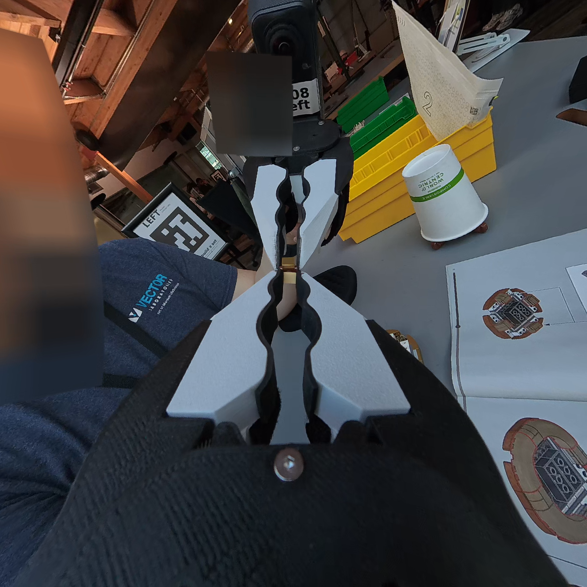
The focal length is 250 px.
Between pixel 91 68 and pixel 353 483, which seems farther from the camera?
pixel 91 68

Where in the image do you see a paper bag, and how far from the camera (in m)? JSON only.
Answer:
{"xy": [438, 73], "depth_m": 0.383}

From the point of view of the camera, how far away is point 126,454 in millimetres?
55

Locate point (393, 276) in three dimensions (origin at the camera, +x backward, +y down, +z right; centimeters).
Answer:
(-41.6, -2.9, 16.9)

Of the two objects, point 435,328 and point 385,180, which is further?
point 385,180

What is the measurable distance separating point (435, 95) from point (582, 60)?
0.26m

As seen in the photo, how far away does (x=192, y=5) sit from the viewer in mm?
3704

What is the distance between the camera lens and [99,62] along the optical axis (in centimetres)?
418.6

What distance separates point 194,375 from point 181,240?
98.3cm

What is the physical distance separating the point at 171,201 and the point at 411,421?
103.4 cm

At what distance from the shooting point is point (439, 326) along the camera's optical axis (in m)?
0.31

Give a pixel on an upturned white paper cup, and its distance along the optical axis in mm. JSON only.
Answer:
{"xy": [444, 197], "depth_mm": 330}

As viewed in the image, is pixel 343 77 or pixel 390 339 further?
pixel 343 77

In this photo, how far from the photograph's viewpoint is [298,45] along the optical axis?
0.17 metres

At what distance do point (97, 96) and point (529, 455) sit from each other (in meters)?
6.47

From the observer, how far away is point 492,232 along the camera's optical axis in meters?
0.34

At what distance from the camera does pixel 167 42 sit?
4.02m

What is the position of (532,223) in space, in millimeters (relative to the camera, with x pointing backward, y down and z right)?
(-315, -90, 306)

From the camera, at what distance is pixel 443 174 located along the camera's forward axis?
1.038ft
